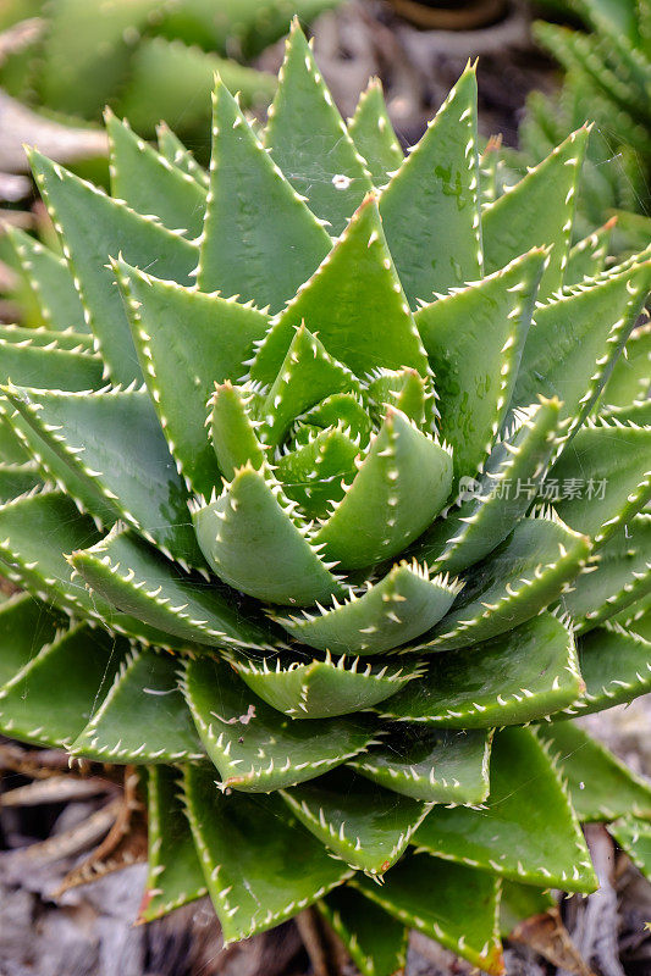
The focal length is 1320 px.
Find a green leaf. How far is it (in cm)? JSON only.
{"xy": [439, 201], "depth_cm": 49.7}
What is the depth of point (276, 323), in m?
0.483
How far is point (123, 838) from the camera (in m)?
0.572
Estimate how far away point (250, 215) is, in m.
0.497
